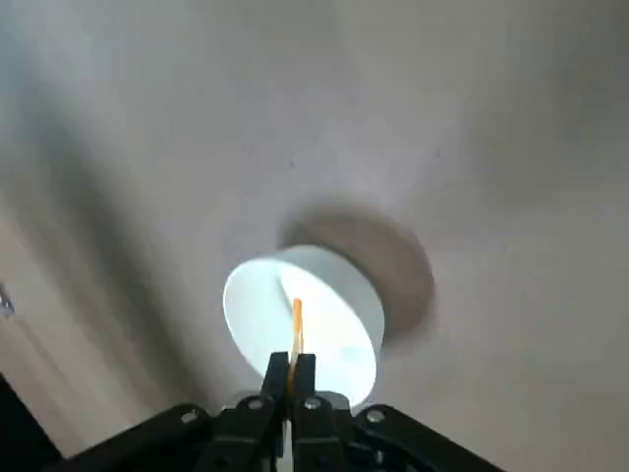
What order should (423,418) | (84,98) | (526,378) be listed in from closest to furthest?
(526,378) → (423,418) → (84,98)

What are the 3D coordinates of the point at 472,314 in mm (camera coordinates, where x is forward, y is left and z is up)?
(228, -94, -46)

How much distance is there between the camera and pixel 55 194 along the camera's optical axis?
441mm

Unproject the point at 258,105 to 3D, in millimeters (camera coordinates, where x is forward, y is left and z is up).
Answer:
(243, 36, 84)

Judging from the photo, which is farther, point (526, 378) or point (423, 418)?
point (423, 418)

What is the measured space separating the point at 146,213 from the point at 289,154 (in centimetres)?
18.5

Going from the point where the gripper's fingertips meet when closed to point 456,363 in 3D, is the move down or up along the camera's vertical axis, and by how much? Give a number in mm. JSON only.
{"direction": "down", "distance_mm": 28}

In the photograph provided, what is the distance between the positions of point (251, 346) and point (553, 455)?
214 millimetres

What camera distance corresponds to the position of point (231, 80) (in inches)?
9.65

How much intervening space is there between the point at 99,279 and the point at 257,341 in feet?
0.971

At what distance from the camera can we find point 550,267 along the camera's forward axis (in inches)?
7.63

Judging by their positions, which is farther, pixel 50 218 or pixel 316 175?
pixel 50 218

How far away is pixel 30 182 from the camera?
1.512 feet

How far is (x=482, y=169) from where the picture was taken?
19.0cm

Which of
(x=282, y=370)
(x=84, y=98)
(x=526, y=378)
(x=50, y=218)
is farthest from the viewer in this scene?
(x=50, y=218)

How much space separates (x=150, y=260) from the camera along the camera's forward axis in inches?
15.43

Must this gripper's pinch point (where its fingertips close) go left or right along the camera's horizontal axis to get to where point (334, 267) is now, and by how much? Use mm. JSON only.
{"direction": "right", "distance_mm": 20}

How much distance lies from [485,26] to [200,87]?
0.596 ft

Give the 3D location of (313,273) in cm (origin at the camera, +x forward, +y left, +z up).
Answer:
(22.2, 0.2, -2.1)

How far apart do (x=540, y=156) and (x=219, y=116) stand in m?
0.197

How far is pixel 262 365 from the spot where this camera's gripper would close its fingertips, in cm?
14.3

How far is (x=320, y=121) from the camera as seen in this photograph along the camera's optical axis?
225 millimetres

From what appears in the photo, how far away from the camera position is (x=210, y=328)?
1.278 ft

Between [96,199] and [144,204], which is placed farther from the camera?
[96,199]

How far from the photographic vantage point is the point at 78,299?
1.785ft

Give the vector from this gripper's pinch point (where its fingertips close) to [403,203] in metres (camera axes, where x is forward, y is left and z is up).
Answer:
(0.065, -0.059, 0.075)

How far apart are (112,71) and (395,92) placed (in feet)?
0.771
